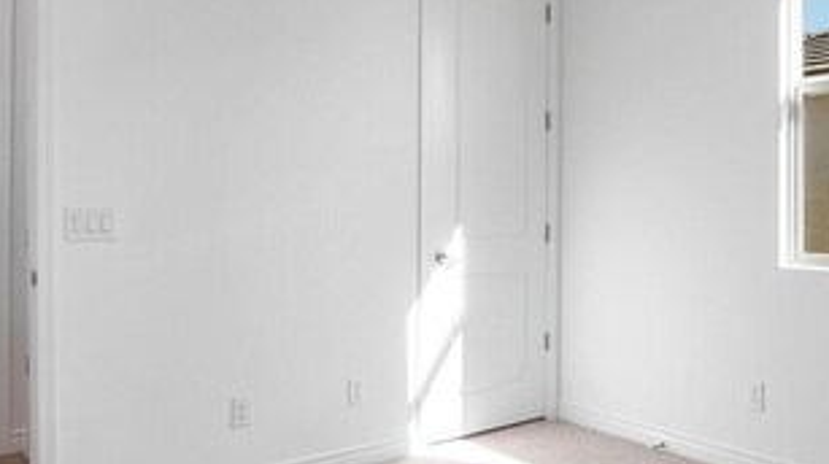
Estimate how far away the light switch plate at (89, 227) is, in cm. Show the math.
Edge pixels: (63, 224), (116, 224)
Actual size: about 17.9 cm
Size in pixels = 116 - 63 = 53 px
Focal length: about 850 px
Distance = focal length * actual size / size in pixels = 850 * 17.9 / 53 = 287.1 cm
